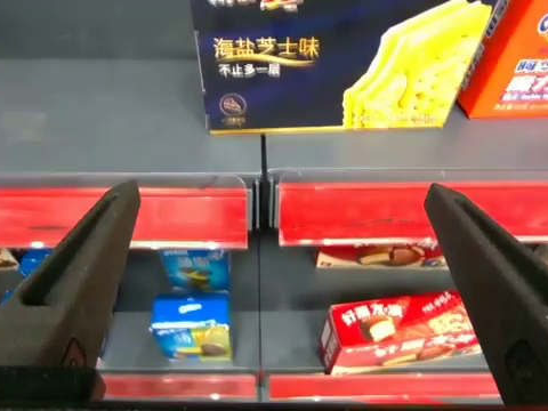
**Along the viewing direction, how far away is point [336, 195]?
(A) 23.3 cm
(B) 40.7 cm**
A

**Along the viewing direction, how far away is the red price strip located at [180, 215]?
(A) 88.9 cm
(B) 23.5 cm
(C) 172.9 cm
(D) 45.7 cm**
B

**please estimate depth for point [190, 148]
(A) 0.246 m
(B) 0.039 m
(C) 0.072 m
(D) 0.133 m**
A

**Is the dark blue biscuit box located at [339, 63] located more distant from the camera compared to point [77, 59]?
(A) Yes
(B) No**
B

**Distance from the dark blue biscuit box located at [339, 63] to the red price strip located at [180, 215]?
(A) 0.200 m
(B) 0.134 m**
B

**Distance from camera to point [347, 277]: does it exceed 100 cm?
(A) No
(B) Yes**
A

